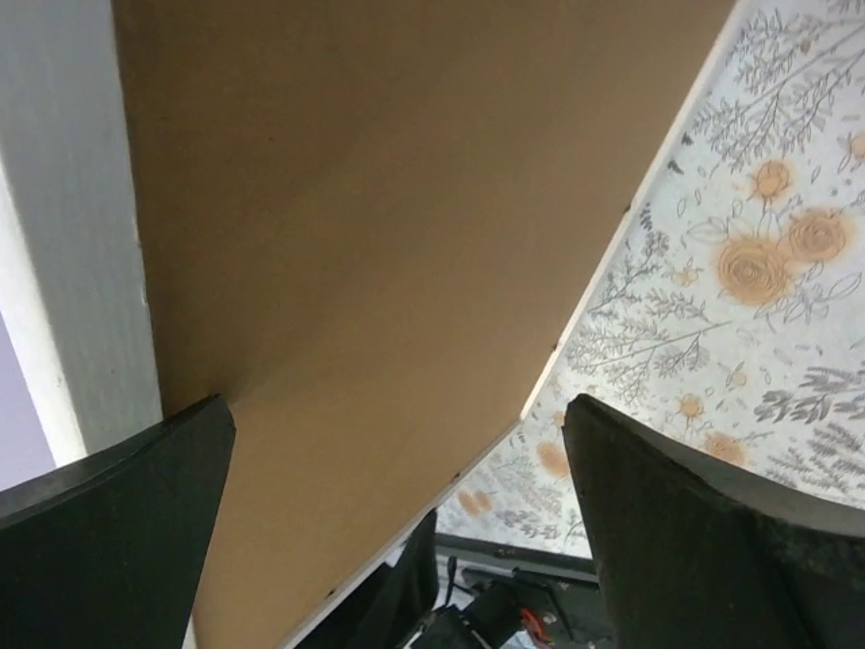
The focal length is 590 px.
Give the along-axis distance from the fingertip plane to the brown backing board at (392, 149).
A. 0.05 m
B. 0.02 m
A
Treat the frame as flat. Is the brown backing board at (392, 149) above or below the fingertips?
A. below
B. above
B
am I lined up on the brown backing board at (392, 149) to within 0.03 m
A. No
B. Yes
A
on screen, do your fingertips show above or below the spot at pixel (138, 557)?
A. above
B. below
A
